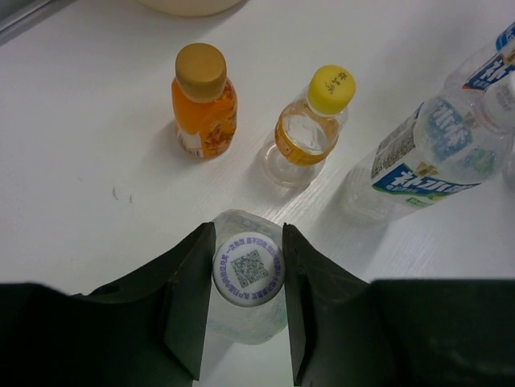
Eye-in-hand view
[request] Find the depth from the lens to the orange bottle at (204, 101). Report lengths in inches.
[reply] 10.3 in, roughly.
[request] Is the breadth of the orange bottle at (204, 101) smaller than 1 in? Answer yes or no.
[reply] no
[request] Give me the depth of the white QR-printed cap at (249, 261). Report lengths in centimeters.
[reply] Estimated at 12.5 cm.
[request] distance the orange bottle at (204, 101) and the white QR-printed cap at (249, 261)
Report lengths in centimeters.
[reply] Around 17.5 cm.
